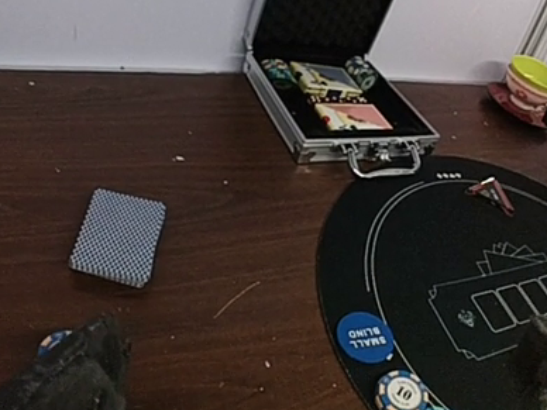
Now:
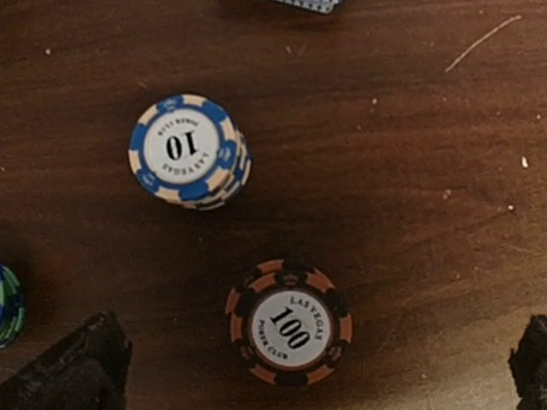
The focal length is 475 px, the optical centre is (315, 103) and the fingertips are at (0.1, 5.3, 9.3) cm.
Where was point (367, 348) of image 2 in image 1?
out of view
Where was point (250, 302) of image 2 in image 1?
out of view
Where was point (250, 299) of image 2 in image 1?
out of view
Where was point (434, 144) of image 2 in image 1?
[210, 358]
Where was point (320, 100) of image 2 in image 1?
[141, 338]
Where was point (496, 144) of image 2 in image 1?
[248, 355]
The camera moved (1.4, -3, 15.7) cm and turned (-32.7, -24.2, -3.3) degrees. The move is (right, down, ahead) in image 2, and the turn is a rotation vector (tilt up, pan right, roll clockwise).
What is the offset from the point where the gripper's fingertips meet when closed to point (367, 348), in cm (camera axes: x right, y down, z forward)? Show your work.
Same point in image 1: out of view, so can't triangulate
Depth by eye ≈ 16.2 cm
Right of the camera ≈ 2.0 cm
Down from the camera ≈ 9.2 cm
Offset = (right, down, depth) − fingertips = (2.0, 9.2, 16.2) − (0.1, 5.3, 9.3) = (1.9, 3.9, 6.9) cm
Between the fingers? no
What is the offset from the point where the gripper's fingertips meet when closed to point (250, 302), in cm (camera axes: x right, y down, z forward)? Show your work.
Same point in image 1: out of view, so can't triangulate
Depth by eye ≈ 14.7 cm
Right of the camera ≈ -2.1 cm
Down from the camera ≈ 6.6 cm
Offset = (right, down, depth) − fingertips = (-2.1, 6.6, 14.7) − (0.1, 5.3, 9.3) = (-2.2, 1.3, 5.4) cm
Between the fingers? no
